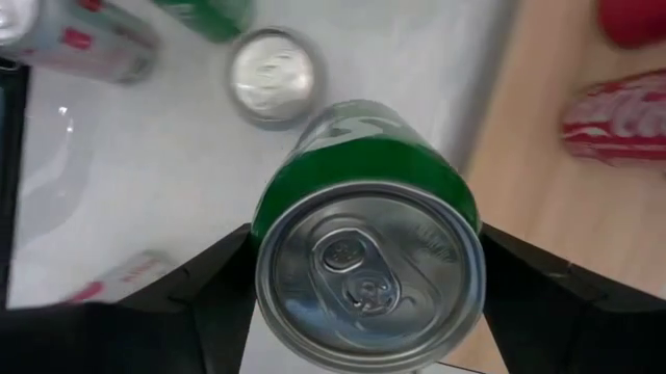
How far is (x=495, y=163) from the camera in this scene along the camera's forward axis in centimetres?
28.5

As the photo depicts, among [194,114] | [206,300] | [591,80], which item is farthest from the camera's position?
[194,114]

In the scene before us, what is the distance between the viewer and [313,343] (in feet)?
0.283

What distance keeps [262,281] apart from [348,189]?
3.1 cm

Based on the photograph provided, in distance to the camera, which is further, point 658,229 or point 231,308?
point 658,229

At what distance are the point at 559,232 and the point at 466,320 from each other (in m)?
0.266

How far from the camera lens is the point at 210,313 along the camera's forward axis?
0.228 ft

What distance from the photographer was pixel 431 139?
0.328 m

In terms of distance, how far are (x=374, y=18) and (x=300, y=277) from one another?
29.8 cm

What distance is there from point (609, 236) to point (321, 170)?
0.326 m

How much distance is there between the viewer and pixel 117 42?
0.835 ft

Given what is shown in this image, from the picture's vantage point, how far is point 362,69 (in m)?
0.321

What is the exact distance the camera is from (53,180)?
1.110 feet

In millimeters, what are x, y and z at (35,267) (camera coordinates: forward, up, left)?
(349, -84, 310)

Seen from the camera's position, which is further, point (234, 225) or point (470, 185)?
point (234, 225)

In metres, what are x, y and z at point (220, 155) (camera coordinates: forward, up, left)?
(0.333, 0.032, 0.111)

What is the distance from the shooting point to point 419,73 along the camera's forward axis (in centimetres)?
32.0

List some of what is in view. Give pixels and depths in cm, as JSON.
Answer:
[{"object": "green can", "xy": [363, 244], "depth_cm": 7.9}]
